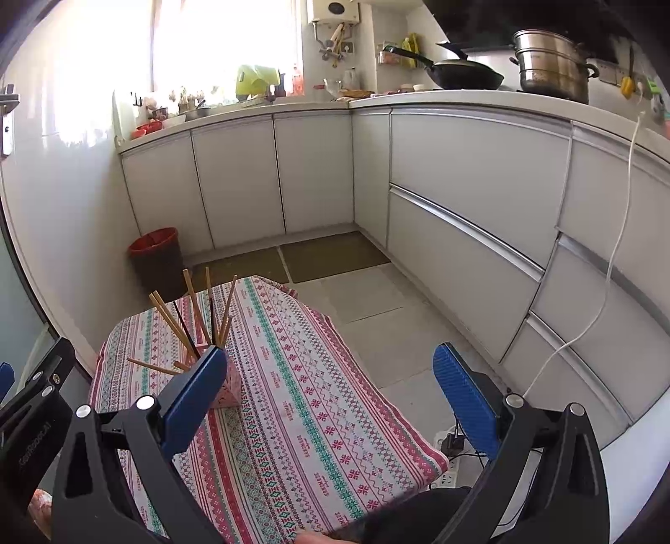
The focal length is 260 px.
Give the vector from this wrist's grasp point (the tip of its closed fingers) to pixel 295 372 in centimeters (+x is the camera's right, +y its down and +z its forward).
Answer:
(-6.7, 14.4, 33.1)

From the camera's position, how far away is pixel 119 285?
82.4cm

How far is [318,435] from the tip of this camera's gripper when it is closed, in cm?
31.1

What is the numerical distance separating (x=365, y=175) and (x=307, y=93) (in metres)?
0.86

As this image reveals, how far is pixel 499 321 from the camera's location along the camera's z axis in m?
0.60

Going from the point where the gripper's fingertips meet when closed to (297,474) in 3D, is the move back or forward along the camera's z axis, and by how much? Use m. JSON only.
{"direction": "forward", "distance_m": 0.167}

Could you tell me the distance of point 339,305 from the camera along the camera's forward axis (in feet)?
3.35

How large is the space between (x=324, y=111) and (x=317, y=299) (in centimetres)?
92.1

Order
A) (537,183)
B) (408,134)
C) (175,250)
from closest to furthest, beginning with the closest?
(537,183)
(408,134)
(175,250)

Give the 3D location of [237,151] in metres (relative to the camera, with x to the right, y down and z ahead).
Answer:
(-0.447, -0.601, 1.078)

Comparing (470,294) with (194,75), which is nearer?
(470,294)

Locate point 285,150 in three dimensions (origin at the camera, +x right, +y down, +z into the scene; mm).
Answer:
(-223, -620, 1155)

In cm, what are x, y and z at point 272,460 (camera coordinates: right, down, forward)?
(-8.8, 28.1, 31.4)

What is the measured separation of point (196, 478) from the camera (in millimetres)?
271

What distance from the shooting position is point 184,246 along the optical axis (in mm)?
1235

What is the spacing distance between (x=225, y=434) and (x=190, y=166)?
1.16 metres

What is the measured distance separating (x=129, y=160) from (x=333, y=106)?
3.476ft

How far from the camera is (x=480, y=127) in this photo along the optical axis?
490 mm

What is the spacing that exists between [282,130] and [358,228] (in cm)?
72.8

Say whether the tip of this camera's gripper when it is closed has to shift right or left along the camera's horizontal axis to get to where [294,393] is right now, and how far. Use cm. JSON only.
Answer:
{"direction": "left", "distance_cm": 6.5}

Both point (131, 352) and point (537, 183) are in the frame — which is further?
point (131, 352)

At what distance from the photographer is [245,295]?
65.9 centimetres

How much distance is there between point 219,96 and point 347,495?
200.2cm

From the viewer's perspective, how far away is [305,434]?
0.35 metres

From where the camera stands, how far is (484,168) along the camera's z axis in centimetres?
52.9

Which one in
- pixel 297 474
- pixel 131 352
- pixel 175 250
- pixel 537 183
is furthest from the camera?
pixel 175 250

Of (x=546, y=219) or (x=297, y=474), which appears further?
(x=546, y=219)
